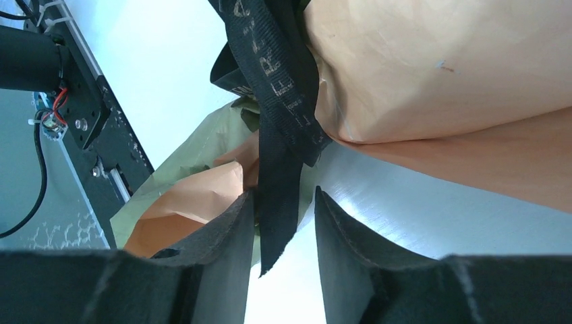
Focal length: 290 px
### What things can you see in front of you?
I can see a black ribbon with lettering, some beige and olive sheet-like material, a white surface, some black equipment with wires, and my two dark gripper fingers.

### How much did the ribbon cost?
I can't tell what the ribbon cost from a photo.

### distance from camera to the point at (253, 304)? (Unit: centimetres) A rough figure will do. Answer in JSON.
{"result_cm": 23}

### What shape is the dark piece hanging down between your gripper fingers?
It's a long, flat strip with a slanted, pointed end.

